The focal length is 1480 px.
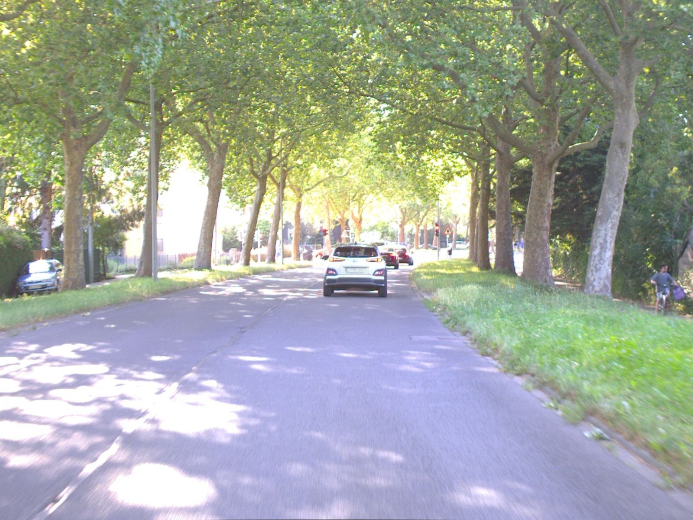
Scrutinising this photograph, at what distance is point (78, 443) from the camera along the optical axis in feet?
36.2

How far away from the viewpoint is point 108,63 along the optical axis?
37525 millimetres

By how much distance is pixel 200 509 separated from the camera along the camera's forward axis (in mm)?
8387

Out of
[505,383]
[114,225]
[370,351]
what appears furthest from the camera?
[114,225]

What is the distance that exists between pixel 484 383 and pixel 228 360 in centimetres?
403

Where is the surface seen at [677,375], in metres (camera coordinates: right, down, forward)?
(3.22, 1.12, 14.54)

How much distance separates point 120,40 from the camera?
3744 centimetres

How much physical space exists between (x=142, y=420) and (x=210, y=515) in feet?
14.2

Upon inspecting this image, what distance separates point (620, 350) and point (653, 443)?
661 centimetres

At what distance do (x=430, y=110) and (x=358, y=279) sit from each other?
2053 centimetres

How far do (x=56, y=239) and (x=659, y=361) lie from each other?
201 feet

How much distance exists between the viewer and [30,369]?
56.9 ft

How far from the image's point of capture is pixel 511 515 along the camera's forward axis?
8.32m

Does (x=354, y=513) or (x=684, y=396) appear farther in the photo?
(x=684, y=396)

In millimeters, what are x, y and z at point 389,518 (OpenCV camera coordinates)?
(234, 1413, 8160)

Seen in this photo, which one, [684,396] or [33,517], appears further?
[684,396]

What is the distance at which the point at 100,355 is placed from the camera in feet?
64.8

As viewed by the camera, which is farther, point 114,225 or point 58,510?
point 114,225

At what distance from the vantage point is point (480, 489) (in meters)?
9.19

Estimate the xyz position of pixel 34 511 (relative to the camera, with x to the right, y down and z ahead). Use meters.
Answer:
(-1.75, 1.40, 8.30)

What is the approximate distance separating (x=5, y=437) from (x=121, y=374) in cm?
556

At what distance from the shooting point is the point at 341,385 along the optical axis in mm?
15859

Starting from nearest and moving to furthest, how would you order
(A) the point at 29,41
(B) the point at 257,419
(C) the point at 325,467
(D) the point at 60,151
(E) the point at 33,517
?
(E) the point at 33,517 < (C) the point at 325,467 < (B) the point at 257,419 < (A) the point at 29,41 < (D) the point at 60,151
